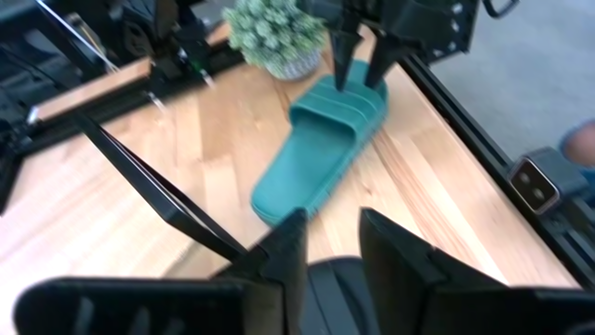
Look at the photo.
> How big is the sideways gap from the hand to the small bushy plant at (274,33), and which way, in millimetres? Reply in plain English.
Roughly 47 mm to the left for the small bushy plant at (274,33).
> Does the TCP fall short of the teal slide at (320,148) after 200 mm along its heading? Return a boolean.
True
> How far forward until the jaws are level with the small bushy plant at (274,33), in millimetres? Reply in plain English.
363 mm from the fingertips.
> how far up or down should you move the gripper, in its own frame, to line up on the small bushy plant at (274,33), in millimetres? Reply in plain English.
92 mm up.
